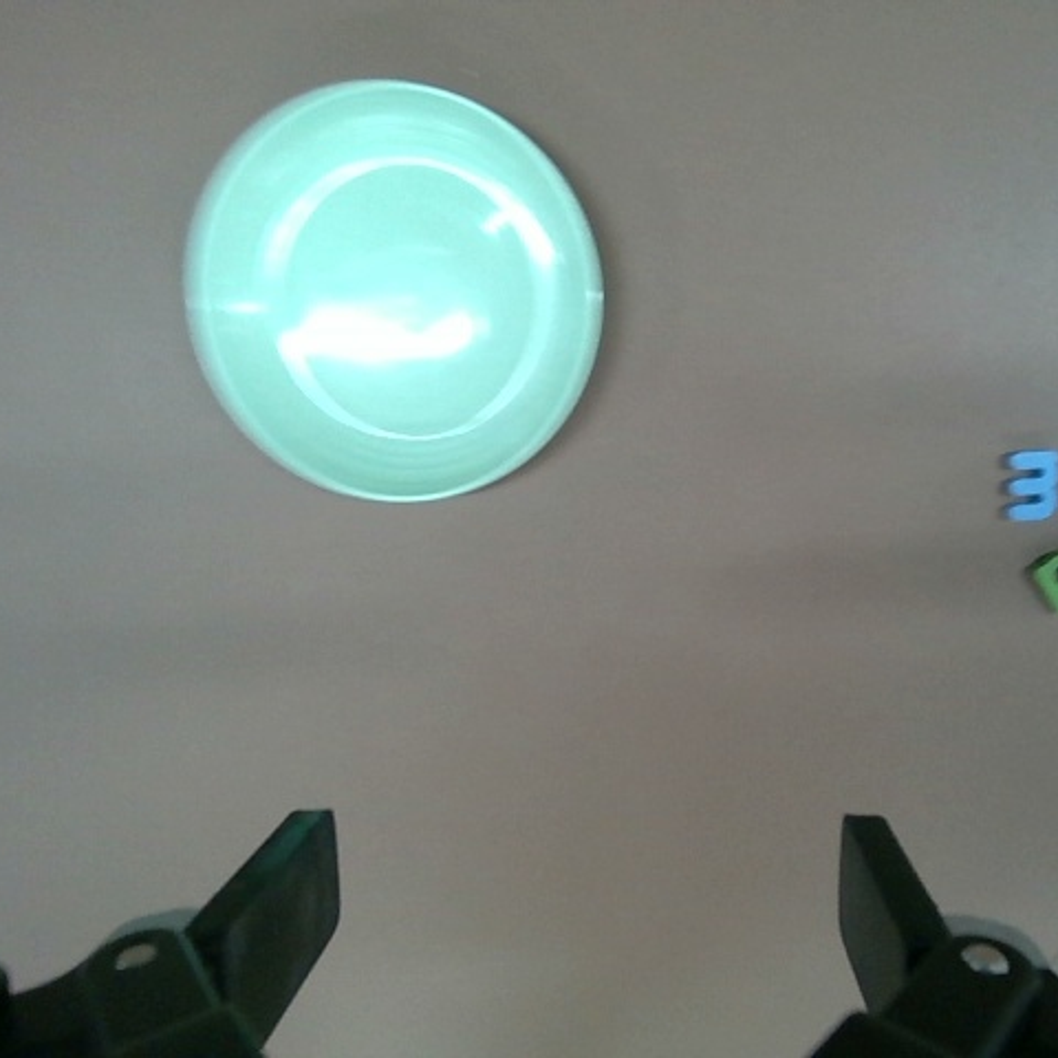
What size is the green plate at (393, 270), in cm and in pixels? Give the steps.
True size ~ 19.9 cm
Opposite edges: (394, 82), (394, 499)
Size in the image = 499 - 82 = 417 px
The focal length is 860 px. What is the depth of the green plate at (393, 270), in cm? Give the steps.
Depth = focal length * true size / size in the image = 860 * 19.9 / 417 = 41.0 cm
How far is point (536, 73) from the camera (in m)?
0.419
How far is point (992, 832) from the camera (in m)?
0.497
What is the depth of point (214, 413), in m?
0.453
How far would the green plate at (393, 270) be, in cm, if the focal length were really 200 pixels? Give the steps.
Depth = focal length * true size / size in the image = 200 * 19.9 / 417 = 9.5 cm
